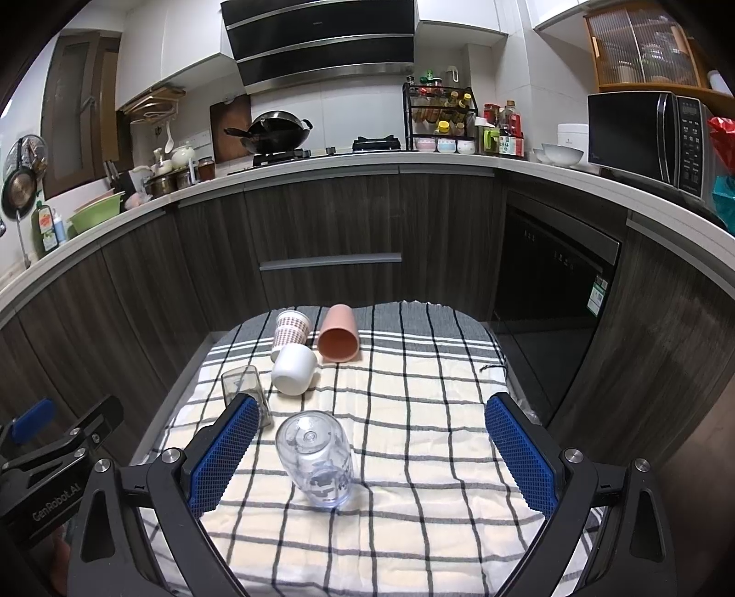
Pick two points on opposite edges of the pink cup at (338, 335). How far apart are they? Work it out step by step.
True span ≈ 11.4 cm
Opposite edges: (338, 304), (338, 362)
Apparent span = 362 - 304 = 58 px
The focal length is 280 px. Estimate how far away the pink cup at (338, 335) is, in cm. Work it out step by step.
Depth = focal length × true span / apparent span = 280 × 11.4 / 58 = 55.0 cm
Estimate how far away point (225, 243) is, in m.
1.079
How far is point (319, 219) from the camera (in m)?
1.033
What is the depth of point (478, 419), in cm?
38.5
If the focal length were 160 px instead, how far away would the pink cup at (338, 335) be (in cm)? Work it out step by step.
Depth = focal length × true span / apparent span = 160 × 11.4 / 58 = 31.4 cm
